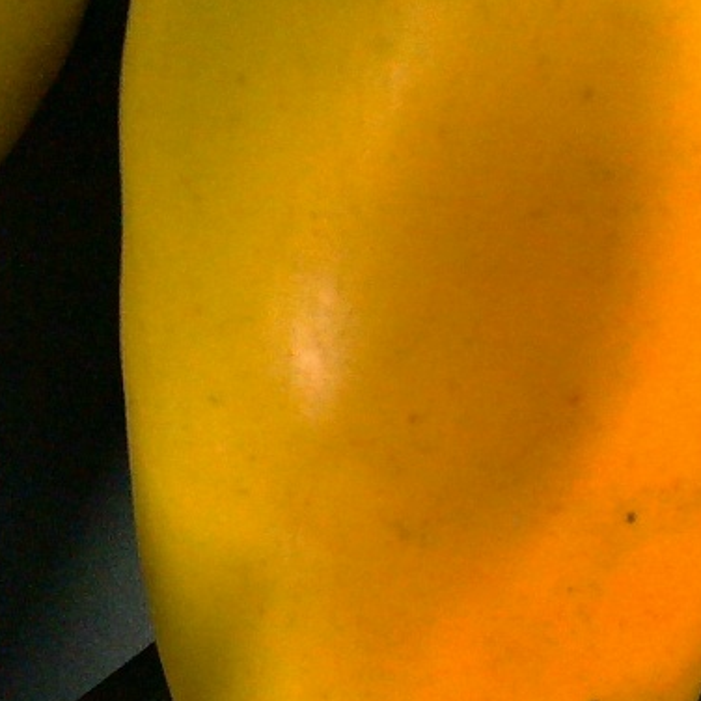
**Question:** How would the gripper need to translate, in its own coordinates, for its tips to touch the oblong yellow-orange mango?
**Answer:** left 0.005 m, up 0.045 m, back 0.032 m

